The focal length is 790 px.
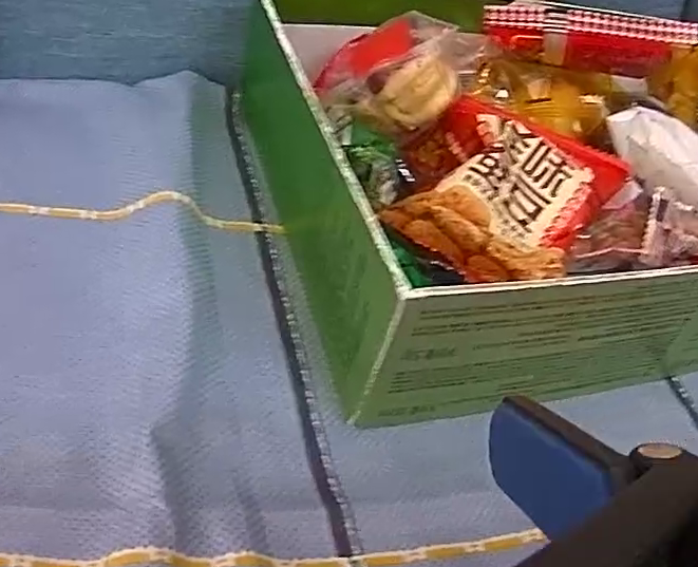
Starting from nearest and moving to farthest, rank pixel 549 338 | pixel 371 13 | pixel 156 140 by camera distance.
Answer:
1. pixel 549 338
2. pixel 156 140
3. pixel 371 13

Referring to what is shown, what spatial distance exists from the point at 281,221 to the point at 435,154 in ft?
0.23

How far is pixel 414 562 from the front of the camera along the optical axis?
0.23 metres

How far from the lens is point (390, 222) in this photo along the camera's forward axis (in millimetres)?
291

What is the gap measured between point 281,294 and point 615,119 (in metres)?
0.16

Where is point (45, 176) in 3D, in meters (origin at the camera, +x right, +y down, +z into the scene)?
(-0.128, -0.044, 0.313)

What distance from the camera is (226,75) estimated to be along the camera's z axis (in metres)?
0.40

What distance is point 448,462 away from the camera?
26.1 centimetres

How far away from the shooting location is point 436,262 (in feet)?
0.94

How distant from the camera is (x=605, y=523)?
0.263 feet

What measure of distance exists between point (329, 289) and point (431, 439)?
0.06m

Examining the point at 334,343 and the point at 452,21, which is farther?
the point at 452,21

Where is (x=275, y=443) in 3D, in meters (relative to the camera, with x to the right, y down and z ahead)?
(-0.023, 0.052, 0.252)

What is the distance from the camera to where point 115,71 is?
379 mm

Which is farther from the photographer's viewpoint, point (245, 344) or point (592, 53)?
point (592, 53)

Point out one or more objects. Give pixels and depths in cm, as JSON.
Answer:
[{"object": "silver foil pouch", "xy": [691, 156], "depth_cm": 30.9}, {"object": "red-and-white printed packet", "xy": [514, 188], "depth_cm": 28.6}, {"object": "open green cardboard box", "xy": [614, 337], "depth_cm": 27.4}]

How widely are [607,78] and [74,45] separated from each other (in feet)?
0.87

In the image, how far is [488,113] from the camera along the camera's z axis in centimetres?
30.4
